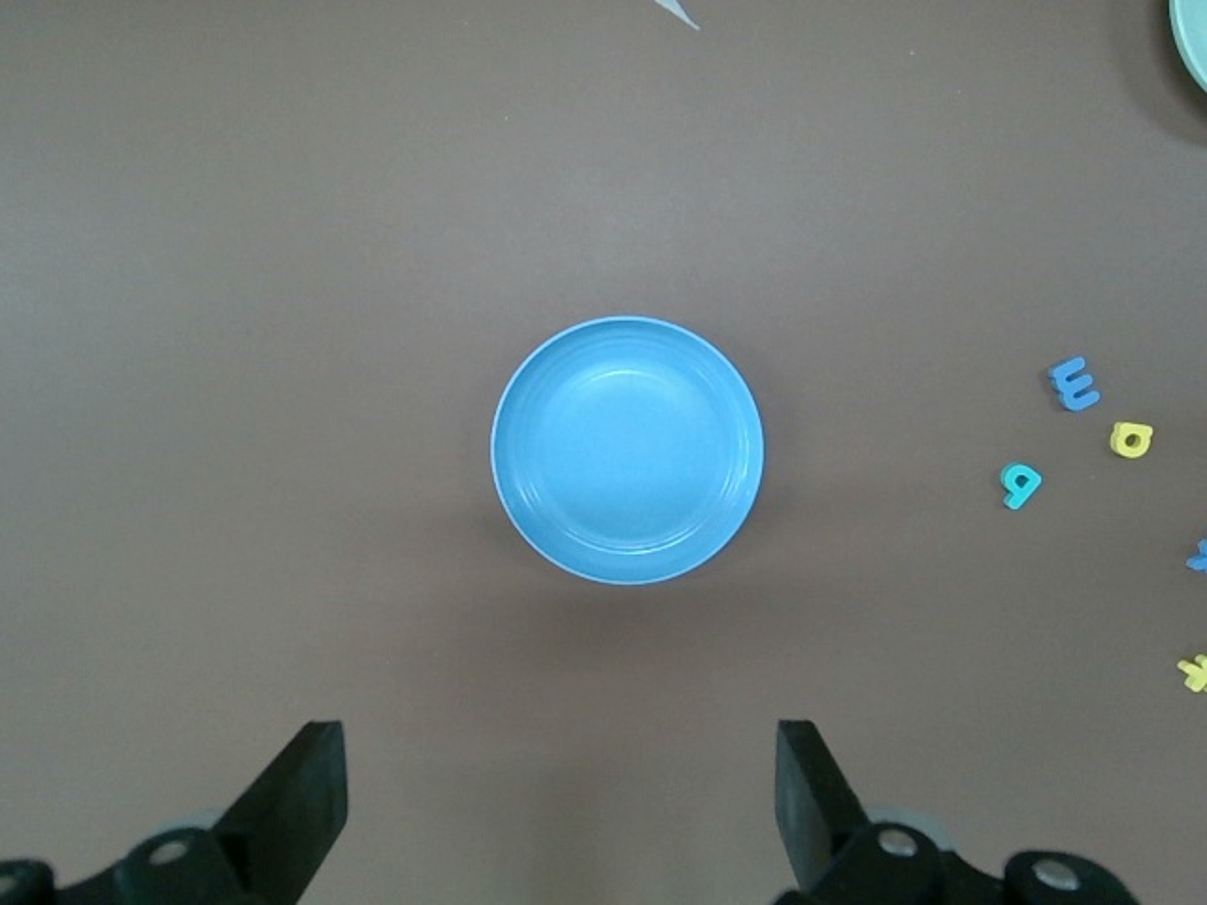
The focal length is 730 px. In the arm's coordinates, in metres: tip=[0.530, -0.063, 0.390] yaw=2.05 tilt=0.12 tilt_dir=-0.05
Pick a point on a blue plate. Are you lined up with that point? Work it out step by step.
Blue plate: pixel (627, 442)
Going straight down, the gripper lands at: (627, 444)
Error right in the picture ≈ 0.000 m
Error up in the picture ≈ 0.001 m
Picture right, in the arm's axes = (cos(yaw), sin(yaw)) = (cos(2.05), sin(2.05)) = (-0.461, 0.887)
Picture up, in the arm's axes = (-sin(yaw), cos(yaw)) = (-0.887, -0.461)
Move = error right × picture right + error up × picture up = 0.000 × (-0.461, 0.887) + 0.001 × (-0.887, -0.461) = (-0.001, 0.000) m
Goal = tip + move = (0.530, -0.063) + (-0.001, 0.000) = (0.529, -0.063) m
Length of the move = √((-0.001)² + 0.000²) = 0.001 m
Lined up (within 0.02 m)? 0.001 < 0.02, so yes
